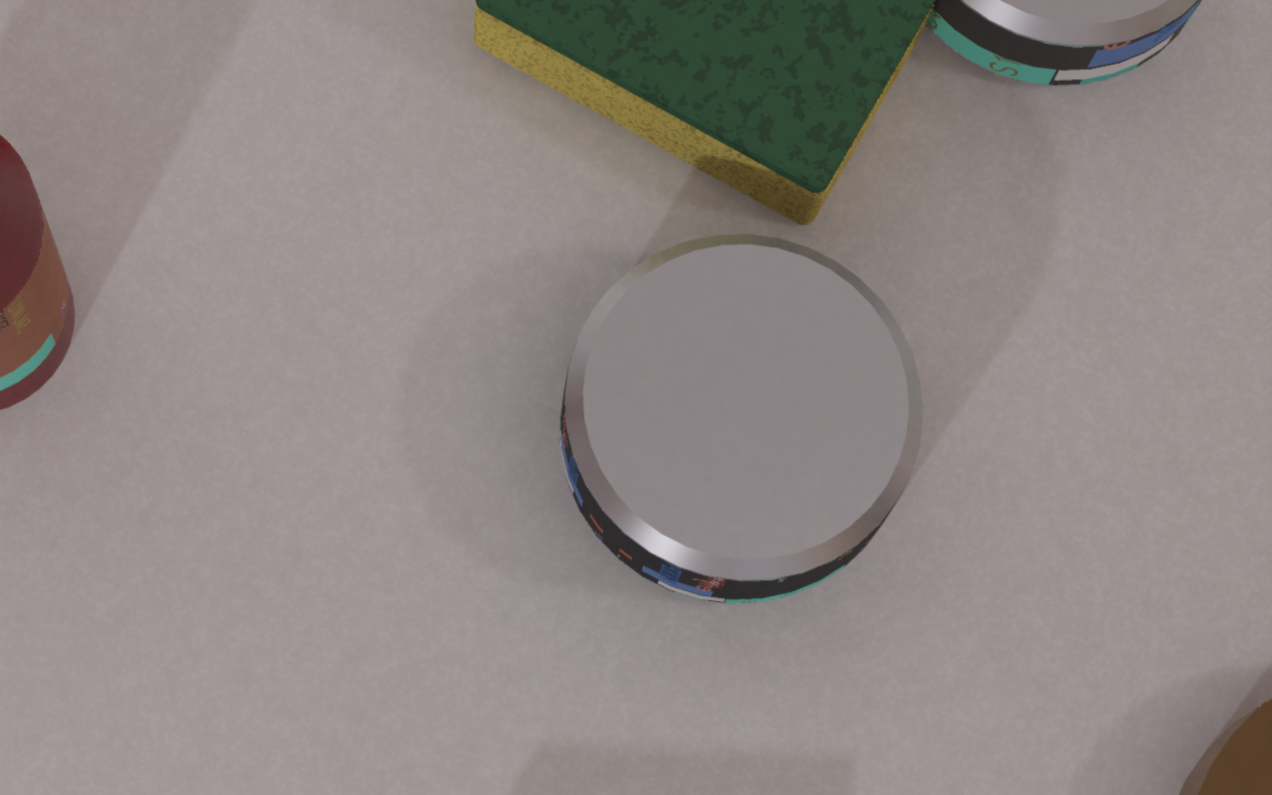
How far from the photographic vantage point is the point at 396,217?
0.734 meters

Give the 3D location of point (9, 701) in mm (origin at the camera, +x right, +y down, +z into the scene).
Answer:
(-148, 72, 694)

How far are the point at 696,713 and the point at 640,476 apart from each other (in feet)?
0.205

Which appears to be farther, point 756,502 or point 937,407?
point 937,407

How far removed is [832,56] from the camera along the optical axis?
2.366ft

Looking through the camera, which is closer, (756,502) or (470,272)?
(756,502)

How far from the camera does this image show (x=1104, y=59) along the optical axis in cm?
73.7

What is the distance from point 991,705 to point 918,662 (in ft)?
0.066

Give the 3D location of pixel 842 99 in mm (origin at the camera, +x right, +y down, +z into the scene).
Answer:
(50, -73, 718)

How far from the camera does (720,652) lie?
71.0cm

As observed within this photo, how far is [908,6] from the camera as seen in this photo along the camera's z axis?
72.6 cm

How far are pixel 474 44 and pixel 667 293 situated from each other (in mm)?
96

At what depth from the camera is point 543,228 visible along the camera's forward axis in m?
0.736

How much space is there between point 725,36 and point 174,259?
147mm

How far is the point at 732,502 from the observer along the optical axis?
2.244ft

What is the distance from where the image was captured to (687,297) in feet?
2.286
